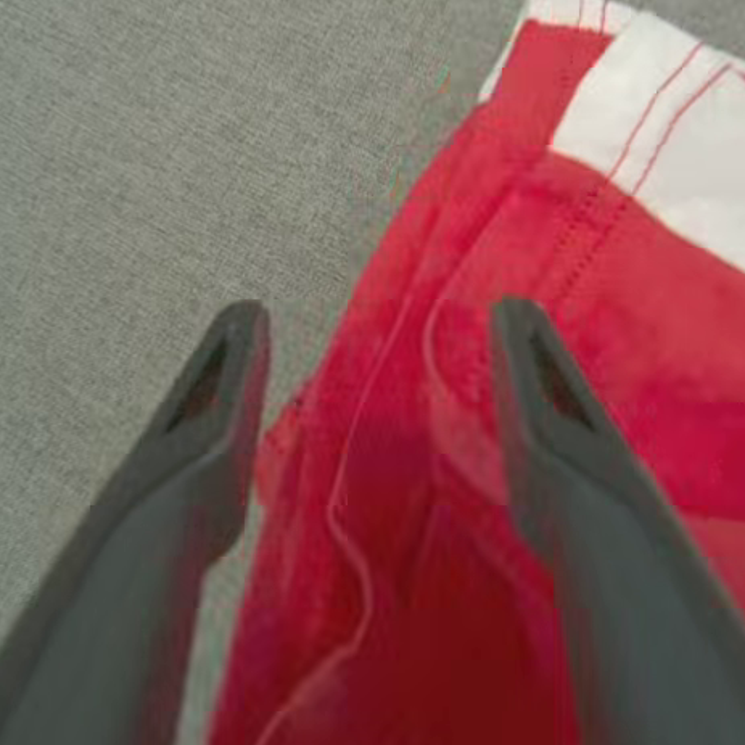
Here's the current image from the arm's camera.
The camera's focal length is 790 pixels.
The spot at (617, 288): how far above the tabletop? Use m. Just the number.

0.054

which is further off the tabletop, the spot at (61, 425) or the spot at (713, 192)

spot at (713, 192)

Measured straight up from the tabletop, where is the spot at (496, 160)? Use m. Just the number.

0.052

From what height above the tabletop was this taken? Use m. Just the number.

0.195

